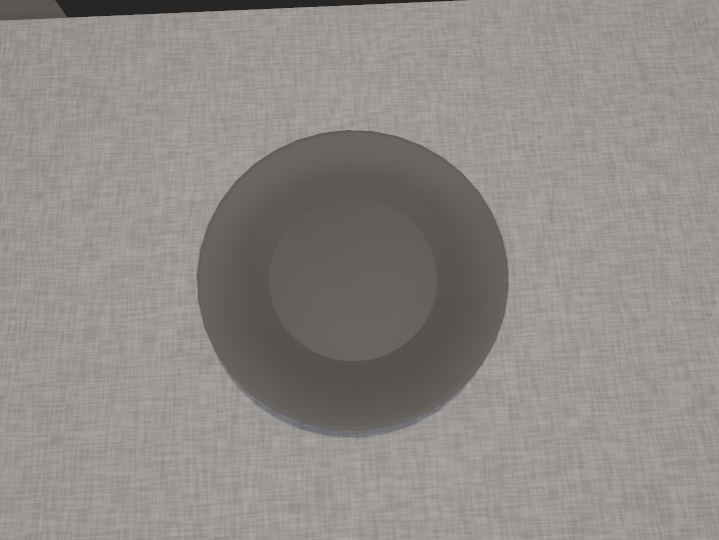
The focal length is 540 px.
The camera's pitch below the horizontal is 74°.
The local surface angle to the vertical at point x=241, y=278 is 64°.
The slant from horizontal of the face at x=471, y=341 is 26°.
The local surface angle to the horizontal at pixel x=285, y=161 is 26°.
